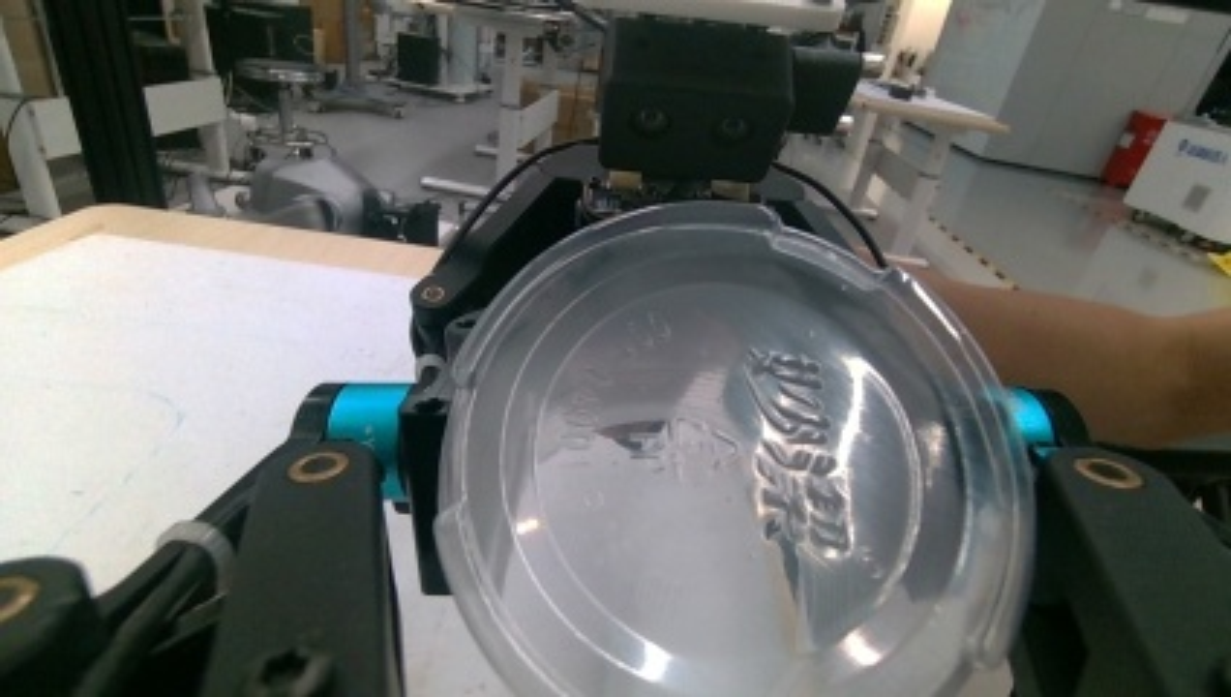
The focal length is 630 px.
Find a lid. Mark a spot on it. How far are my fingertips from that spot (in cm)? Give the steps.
Where the fingertips would meet: at (669, 390), depth ≈ 11.4 cm
Lid: at (735, 518), depth ≈ 7.2 cm
Ahead = object depth - fingertip depth = 7.2 - 11.4 = -4.2 cm
Right of the fingertips ≈ 0.4 cm
Down from the fingertips ≈ 1.2 cm
Total distance = sqrt(ahead^2 + right^2 + down^2) = sqrt((-4.2)^2 + 0.4^2 + 1.2^2) = 4.4 cm
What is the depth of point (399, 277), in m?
0.526
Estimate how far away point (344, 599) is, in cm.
5.2
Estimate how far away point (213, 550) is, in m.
0.063
